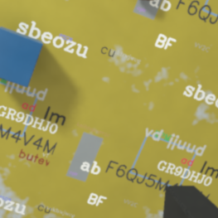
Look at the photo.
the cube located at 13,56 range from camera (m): 0.29
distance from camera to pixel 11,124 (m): 0.35
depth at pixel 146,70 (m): 0.36
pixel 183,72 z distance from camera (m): 0.37
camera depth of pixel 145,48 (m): 0.36
